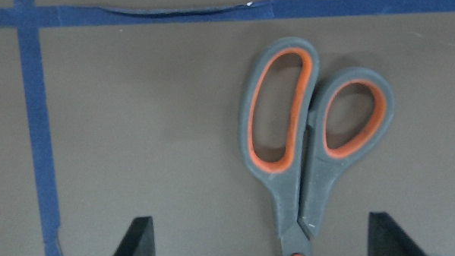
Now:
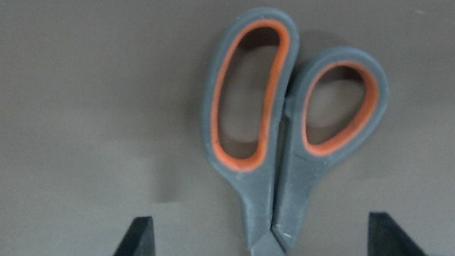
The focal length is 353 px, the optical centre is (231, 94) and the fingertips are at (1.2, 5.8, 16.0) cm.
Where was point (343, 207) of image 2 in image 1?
[358, 200]
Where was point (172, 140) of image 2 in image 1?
[214, 147]
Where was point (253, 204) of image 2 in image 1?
[282, 200]
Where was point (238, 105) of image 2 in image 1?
[269, 117]
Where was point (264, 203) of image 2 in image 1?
[292, 199]
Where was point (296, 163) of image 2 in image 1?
[318, 165]
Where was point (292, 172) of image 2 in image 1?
[314, 172]
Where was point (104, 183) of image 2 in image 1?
[157, 185]
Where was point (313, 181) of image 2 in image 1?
[332, 179]
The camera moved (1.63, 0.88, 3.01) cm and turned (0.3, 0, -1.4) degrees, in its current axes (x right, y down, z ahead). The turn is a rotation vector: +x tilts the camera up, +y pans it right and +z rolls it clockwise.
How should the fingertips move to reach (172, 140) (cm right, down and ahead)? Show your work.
Same point in image 1: (214, 147)
Lens distortion: small
Corrected for the turn = (214, 147) rotated by (-0.3, 0, 1.4) degrees = (213, 148)
Disparity in x = 213 − 172 = 41 px
Pixels from centre = 213 − 231 = -18 px
Depth = (focal length × move right − pixels from centre × move ahead) / disparity = (353 × 1.63 − (-18) × 3.01) / 41 = (575.39 − (-54.18)) / 41 = 629.57 / 41 = 15.4 cm
Right of the camera = (x − centre x) × depth / focal length = (172 − 231) × 15.4 / 353 = -2.6 cm
Down from the camera = (y − centre y) × depth / focal length = (140 − 94) × 15.4 / 353 = 2.0 cm
Offset = (right, down, depth) − fingertips = (-2.6, 2.0, 15.4) − (1.2, 5.8, 16.0) = (-3.8, -3.8, -0.6) cm
Between the fingers? no
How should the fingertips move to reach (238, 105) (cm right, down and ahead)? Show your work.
Same point in image 1: (269, 117)
Lens distortion: small
Corrected for the turn = (269, 117) rotated by (-0.3, 0, 1.4) degrees = (268, 120)
Disparity in x = 268 − 238 = 30 px
Pixels from centre = 268 − 231 = 37 px
Depth = (focal length × move right − pixels from centre × move ahead) / disparity = (353 × 1.63 − 37 × 3.01) / 30 = (575.39 − 111.37) / 30 = 464.02 / 30 = 15.5 cm
Right of the camera = (x − centre x) × depth / focal length = (238 − 231) × 15.5 / 353 = 0.3 cm
Down from the camera = (y − centre y) × depth / focal length = (105 − 94) × 15.5 / 353 = 0.5 cm
Offset = (right, down, depth) − fingertips = (0.3, 0.5, 15.5) − (1.2, 5.8, 16.0) = (-0.9, -5.3, -0.5) cm
Between the fingers? no
